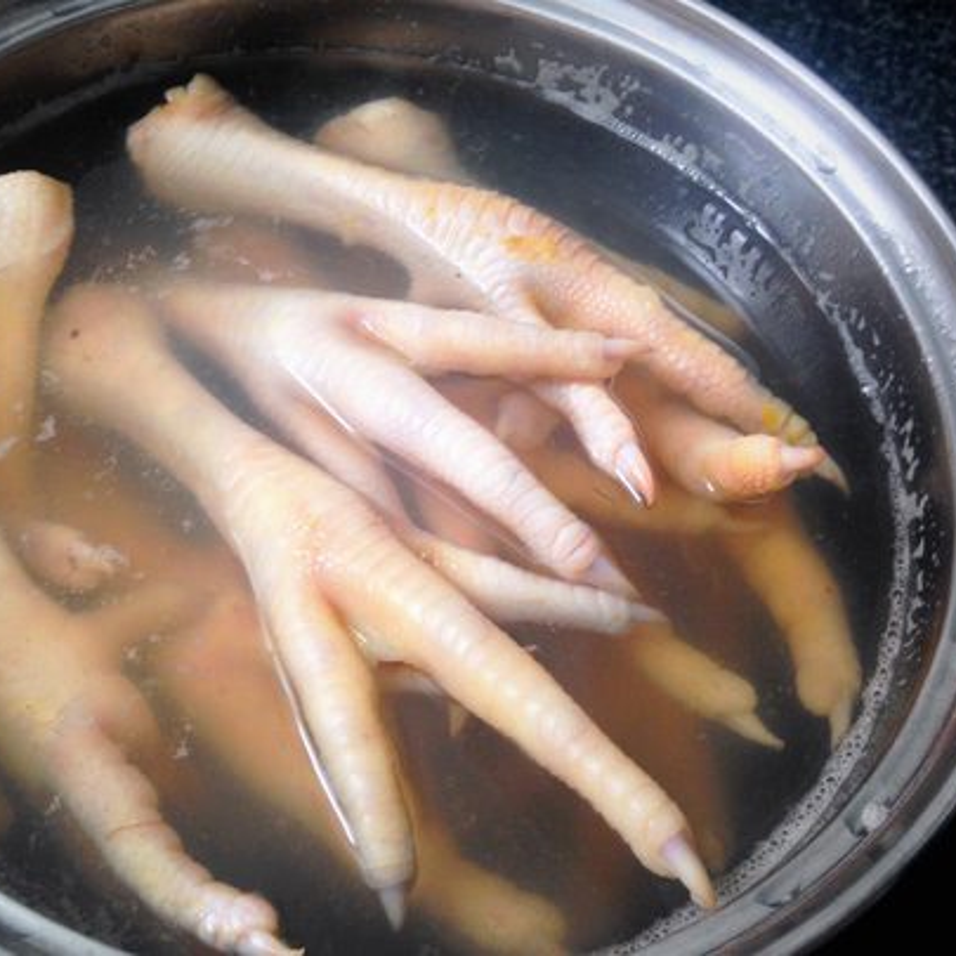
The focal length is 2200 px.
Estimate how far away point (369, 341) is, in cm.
35.8
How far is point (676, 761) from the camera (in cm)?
32.8
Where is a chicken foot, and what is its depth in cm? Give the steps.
Location: (440, 241)
Opposite edges: (142, 119), (813, 435)
Size in the image = √((813 − 142)² + (435 − 119)²) = 742 px
Actual size ≈ 12.5 cm
Depth = focal length × actual size / size in the image = 2200 × 12.5 / 742 = 37.1 cm
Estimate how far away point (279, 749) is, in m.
0.32
